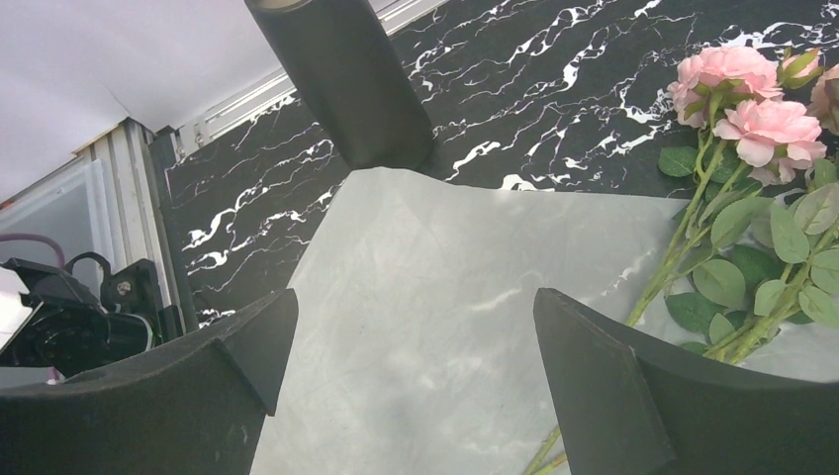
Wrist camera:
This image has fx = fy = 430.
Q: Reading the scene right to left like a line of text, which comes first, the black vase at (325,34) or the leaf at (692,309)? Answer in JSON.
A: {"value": "the leaf"}
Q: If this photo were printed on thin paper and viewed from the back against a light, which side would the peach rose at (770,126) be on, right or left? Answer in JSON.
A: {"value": "left"}
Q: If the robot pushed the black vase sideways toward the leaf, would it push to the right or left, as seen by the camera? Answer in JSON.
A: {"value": "right"}
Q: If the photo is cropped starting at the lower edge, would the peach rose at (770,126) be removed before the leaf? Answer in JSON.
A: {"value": "no"}
